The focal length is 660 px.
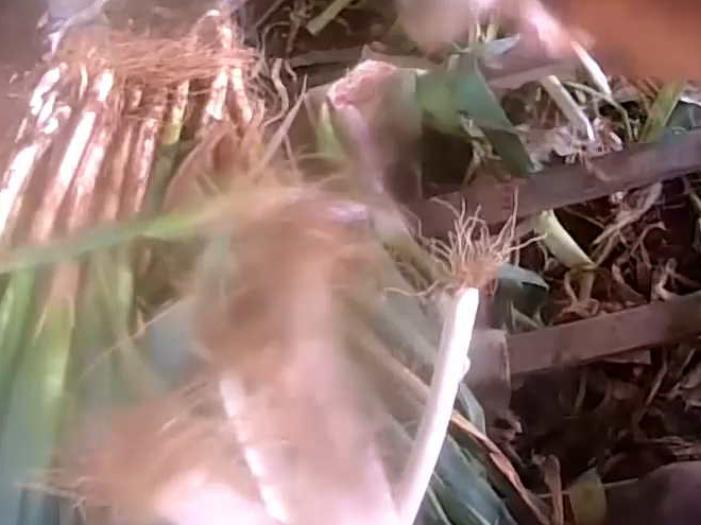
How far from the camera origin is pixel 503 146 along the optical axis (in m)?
0.77

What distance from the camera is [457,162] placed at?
1.01m

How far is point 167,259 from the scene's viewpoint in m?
0.64

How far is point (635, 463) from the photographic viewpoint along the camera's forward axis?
0.72 metres

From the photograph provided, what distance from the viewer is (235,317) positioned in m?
0.58

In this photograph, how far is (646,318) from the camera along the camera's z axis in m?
0.56

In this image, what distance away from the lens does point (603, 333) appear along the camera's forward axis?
0.57 m
